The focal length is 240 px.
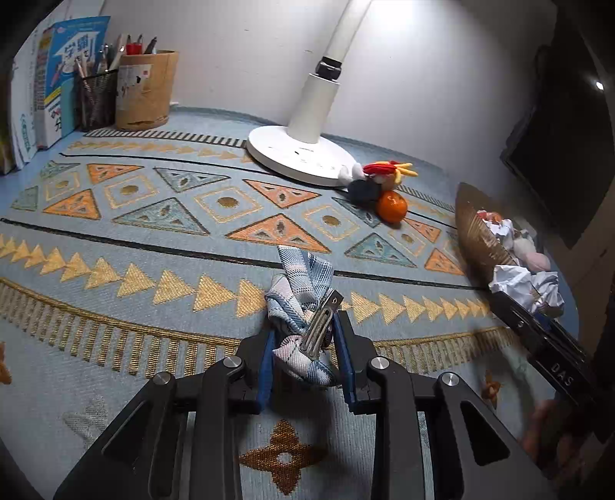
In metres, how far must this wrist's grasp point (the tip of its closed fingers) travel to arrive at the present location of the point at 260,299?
0.03

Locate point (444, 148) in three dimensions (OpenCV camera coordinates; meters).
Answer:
(0.300, -0.233, 0.406)

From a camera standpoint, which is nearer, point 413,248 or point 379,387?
point 379,387

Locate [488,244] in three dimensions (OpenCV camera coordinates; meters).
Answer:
(0.206, -0.014, 0.207)

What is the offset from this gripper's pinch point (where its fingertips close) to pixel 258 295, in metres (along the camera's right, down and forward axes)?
(-0.030, -0.010, 0.019)

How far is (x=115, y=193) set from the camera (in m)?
0.16

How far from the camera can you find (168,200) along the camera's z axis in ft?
0.58

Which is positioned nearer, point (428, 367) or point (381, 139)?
point (428, 367)

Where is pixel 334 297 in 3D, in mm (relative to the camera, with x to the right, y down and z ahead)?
(16, 22, 128)

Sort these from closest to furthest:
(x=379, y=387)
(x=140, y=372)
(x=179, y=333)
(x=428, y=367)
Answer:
(x=379, y=387), (x=140, y=372), (x=179, y=333), (x=428, y=367)

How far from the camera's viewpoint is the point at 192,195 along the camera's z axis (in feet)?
0.63

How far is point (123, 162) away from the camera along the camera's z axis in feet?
0.63

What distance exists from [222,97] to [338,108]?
19.8 cm

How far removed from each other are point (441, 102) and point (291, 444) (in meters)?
0.54

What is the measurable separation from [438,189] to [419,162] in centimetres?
7.1

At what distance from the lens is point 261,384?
0.07 m

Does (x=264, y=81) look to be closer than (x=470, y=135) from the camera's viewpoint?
Yes

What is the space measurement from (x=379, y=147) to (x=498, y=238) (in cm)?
28.8

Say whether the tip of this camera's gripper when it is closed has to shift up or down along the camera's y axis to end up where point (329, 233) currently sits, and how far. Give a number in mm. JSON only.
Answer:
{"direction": "up", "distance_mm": 56}

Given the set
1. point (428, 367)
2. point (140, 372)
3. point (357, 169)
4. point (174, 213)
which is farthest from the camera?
point (357, 169)

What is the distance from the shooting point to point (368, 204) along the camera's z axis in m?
0.28

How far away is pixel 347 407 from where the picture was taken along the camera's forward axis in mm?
116

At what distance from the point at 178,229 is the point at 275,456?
0.540ft

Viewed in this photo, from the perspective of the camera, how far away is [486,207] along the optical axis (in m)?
0.33

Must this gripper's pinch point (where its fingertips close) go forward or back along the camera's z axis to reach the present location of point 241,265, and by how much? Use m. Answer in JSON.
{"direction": "forward", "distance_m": 0.030}

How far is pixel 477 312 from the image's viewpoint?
0.706 feet

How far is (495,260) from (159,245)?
322mm
